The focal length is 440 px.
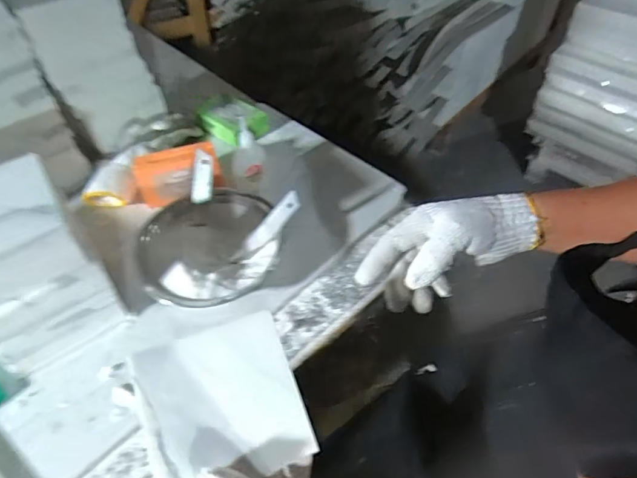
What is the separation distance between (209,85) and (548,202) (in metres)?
0.548

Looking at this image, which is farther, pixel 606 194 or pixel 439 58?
pixel 439 58

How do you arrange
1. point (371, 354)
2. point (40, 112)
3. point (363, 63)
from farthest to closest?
point (363, 63) > point (371, 354) > point (40, 112)

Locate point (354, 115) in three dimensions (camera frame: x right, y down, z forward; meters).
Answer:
(0.146, -0.506, 1.758)

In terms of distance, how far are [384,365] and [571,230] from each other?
958mm

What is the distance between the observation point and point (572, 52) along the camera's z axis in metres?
1.229

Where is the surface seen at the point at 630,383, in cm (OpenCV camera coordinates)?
(13.4, 6.2, 19.7)

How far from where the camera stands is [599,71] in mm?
1214

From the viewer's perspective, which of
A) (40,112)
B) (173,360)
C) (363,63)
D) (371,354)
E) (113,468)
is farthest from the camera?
(363,63)

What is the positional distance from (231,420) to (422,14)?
147.6 cm

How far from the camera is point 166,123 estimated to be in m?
0.555

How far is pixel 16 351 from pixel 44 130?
0.238 m

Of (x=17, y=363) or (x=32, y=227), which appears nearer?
(x=32, y=227)

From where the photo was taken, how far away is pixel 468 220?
0.382 metres

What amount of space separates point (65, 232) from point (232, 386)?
6.51 inches

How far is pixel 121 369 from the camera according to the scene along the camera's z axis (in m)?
0.402

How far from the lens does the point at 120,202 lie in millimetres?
512

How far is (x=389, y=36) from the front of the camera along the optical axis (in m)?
1.488

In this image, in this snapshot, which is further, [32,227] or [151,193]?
[151,193]

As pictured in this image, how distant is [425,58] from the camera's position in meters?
1.353

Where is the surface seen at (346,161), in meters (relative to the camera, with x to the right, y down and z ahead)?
(0.037, -0.104, 0.582)

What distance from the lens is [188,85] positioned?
720mm

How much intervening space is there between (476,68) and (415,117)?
0.259 meters
